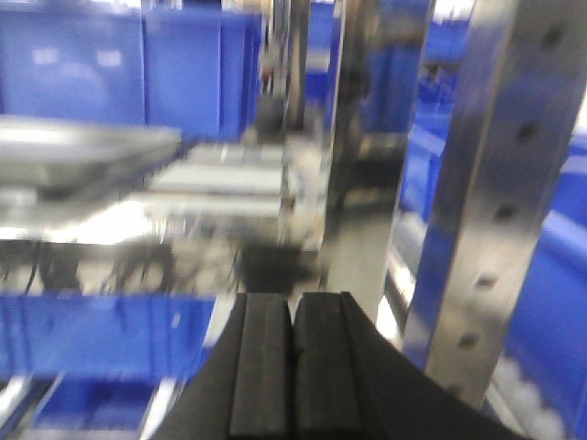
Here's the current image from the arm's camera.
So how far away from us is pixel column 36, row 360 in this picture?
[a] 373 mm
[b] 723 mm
b

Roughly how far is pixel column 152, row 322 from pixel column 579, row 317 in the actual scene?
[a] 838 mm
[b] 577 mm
b

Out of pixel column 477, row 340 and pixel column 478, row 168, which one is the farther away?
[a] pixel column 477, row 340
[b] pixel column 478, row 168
a

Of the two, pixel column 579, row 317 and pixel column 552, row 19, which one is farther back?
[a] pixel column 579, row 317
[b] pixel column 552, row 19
a

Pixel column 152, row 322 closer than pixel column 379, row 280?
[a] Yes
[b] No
b

